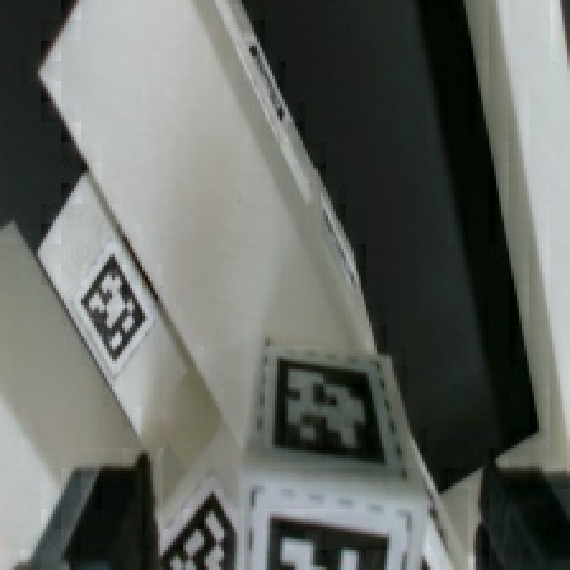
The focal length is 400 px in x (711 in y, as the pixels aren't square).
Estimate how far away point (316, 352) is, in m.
0.092
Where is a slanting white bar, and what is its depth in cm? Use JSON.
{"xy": [57, 413], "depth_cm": 10.9}
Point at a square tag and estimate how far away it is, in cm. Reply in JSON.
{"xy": [113, 306], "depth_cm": 17.2}
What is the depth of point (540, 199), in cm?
15.4
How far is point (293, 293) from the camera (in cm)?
9.0
